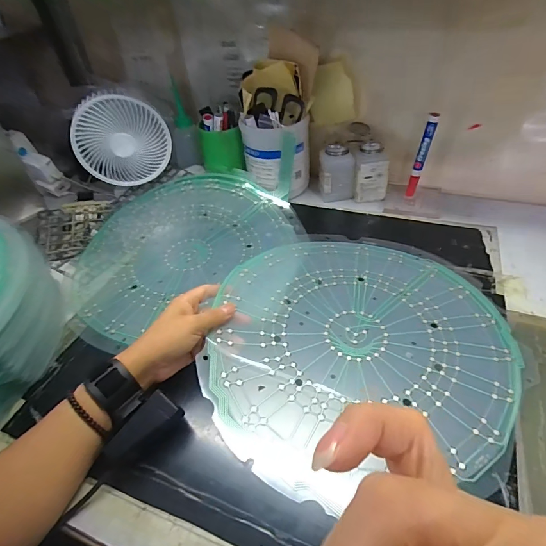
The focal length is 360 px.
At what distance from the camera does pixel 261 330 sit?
16.84 inches

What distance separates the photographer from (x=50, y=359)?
1.415 ft

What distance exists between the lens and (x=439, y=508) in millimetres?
79

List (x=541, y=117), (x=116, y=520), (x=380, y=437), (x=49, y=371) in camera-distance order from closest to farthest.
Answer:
(x=380, y=437)
(x=116, y=520)
(x=49, y=371)
(x=541, y=117)

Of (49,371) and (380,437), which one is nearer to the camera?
(380,437)

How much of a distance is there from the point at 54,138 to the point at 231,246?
453mm

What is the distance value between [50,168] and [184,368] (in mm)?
496

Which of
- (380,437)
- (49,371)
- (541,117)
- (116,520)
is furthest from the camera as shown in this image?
(541,117)

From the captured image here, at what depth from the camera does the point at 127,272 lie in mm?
544

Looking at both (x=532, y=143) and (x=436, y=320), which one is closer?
(x=436, y=320)

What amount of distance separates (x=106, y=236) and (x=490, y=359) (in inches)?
22.43

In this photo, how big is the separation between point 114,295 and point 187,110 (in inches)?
14.71

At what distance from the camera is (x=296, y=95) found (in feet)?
1.812

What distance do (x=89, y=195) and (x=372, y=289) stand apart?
1.647 feet

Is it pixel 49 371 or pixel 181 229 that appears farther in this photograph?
pixel 181 229

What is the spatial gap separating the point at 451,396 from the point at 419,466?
0.998 ft

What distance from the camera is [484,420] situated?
34.6 cm

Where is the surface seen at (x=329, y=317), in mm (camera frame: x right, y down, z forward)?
(71, 56, 451)

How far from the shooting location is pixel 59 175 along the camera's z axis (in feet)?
2.234

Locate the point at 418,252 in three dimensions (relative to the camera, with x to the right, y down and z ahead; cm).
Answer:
(21.3, -2.9, 52.7)

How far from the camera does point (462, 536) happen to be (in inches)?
3.02

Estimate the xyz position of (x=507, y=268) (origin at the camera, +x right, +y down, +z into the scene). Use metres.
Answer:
(0.322, -0.007, 0.495)

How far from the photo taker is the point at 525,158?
57.4 cm
